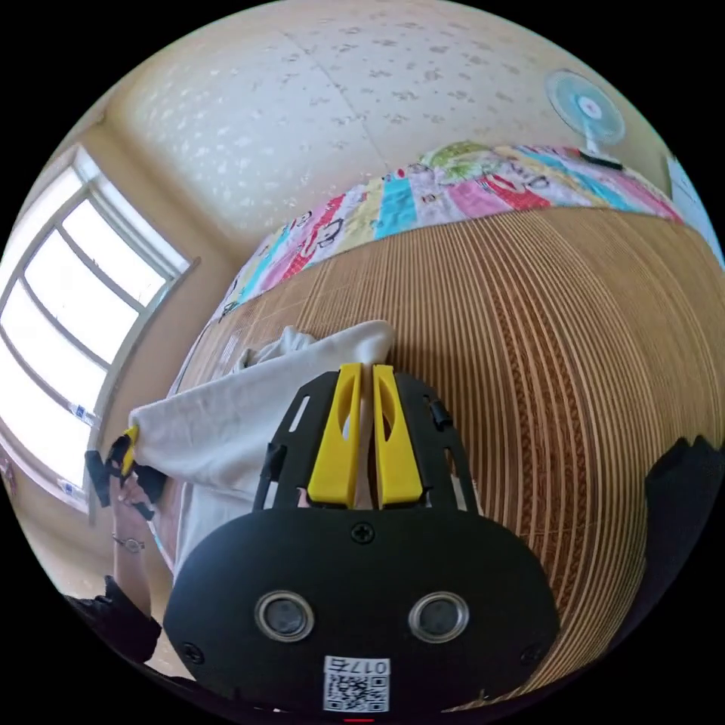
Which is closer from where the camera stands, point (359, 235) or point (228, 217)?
point (359, 235)

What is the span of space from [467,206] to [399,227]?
0.173 m

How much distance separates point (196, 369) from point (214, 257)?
1104 mm

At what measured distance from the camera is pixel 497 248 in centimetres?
26.0

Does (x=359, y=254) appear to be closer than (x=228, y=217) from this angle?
Yes

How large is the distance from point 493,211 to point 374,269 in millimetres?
291

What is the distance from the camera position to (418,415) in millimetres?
84

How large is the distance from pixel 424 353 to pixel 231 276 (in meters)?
1.626

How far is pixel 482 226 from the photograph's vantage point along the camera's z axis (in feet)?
0.992

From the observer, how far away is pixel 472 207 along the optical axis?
356 mm

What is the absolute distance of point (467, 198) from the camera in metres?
0.390

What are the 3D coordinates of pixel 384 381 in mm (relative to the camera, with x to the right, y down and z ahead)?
(12, 6, 105)

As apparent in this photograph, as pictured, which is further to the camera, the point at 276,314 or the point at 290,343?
the point at 276,314

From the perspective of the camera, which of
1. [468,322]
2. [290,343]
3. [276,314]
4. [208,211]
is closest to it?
[468,322]

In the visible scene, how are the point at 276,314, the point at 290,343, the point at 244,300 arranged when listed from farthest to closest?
the point at 244,300 > the point at 276,314 > the point at 290,343

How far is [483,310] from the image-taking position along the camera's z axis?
0.221 metres

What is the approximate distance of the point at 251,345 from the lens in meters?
0.452

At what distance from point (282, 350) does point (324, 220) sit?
0.701 metres

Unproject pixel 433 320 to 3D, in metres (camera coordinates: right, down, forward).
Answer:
(0.089, -0.058, 0.247)

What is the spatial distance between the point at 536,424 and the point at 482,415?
5.0cm

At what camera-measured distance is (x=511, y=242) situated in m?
0.252

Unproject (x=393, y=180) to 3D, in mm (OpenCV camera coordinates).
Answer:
(136, -790, 680)

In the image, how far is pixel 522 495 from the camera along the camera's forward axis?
4.68 inches
